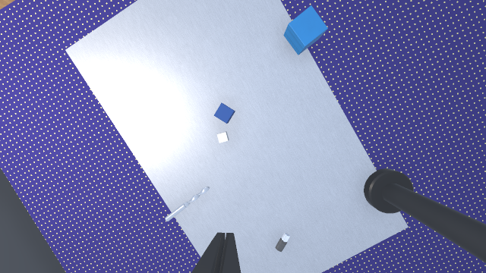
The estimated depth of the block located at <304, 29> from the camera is 343 mm.
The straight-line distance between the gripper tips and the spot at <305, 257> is 414 mm.
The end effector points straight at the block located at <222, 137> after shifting 37 mm to the left and 15 mm up.
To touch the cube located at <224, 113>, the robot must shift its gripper 32 mm to the left, 64 mm up and 281 mm forward.
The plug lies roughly 366 mm from the fingertips.
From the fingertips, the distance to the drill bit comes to 343 mm.
